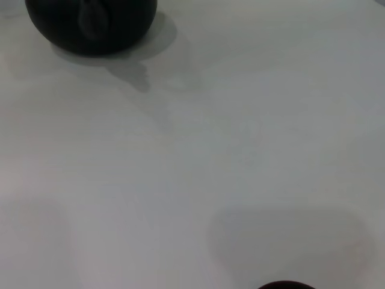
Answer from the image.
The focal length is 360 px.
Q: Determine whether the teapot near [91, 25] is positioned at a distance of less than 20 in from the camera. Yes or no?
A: Yes.
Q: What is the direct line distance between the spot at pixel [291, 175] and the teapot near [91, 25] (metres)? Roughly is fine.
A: Roughly 0.20 m.
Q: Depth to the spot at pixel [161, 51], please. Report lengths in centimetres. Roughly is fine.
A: Roughly 37 cm.
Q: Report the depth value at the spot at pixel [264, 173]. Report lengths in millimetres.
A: Roughly 259 mm.
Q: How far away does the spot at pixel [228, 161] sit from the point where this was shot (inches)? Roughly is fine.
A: Roughly 11 in.
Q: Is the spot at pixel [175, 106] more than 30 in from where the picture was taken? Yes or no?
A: No.
